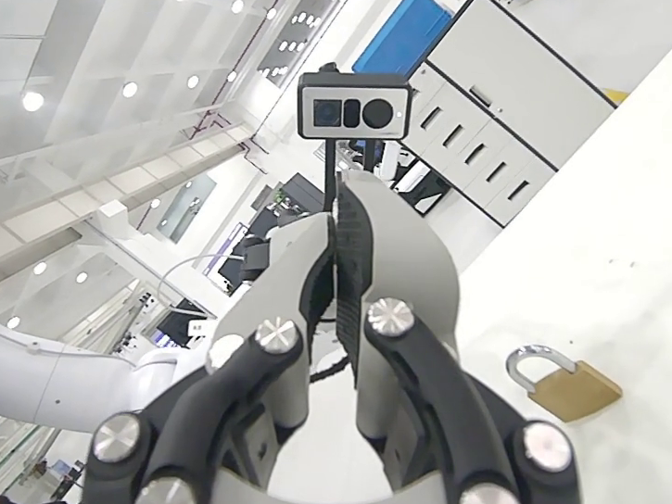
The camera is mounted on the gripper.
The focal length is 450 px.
How long is the brass padlock?

Around 0.060m

